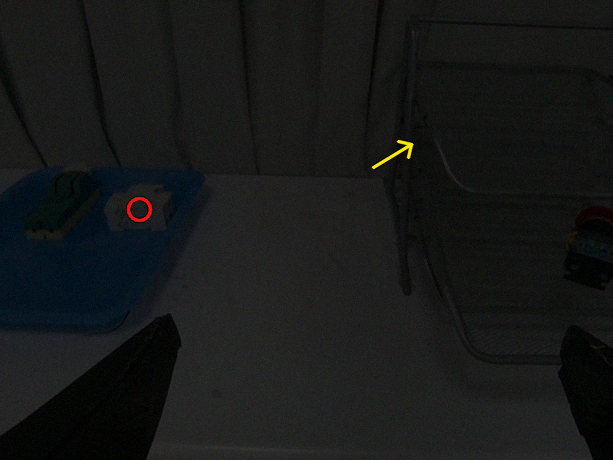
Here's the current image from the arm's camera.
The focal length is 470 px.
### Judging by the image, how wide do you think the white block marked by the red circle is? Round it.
9 centimeters.

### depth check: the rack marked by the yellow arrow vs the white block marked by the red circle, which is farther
The white block.

